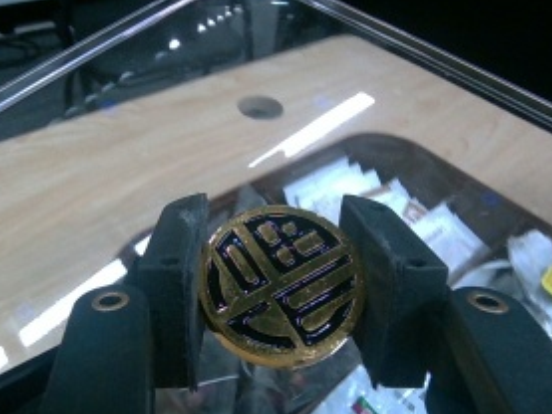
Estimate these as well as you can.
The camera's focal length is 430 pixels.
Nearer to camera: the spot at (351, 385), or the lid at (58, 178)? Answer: the spot at (351, 385)
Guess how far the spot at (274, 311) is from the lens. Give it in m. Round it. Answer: 0.09 metres
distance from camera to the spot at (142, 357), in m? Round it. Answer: 0.06 metres
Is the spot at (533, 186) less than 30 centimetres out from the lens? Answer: nope
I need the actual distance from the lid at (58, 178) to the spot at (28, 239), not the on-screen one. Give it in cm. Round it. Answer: 7 centimetres
